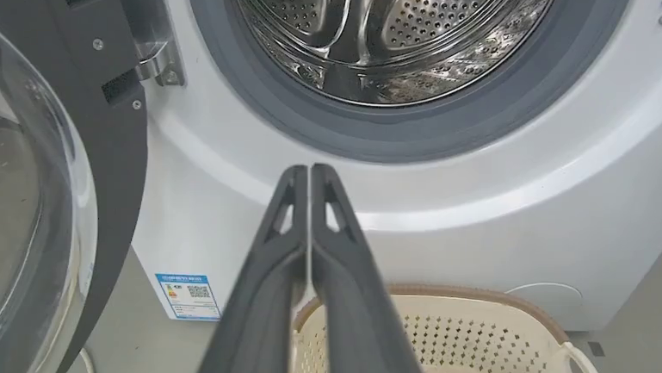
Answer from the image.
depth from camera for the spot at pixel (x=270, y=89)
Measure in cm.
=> 37.9cm
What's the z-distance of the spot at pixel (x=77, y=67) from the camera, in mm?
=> 267mm
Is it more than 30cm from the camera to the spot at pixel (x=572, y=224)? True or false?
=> true
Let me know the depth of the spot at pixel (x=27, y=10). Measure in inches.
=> 9.0in
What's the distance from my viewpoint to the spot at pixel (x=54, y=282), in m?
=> 0.249m
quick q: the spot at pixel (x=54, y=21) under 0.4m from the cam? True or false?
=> true
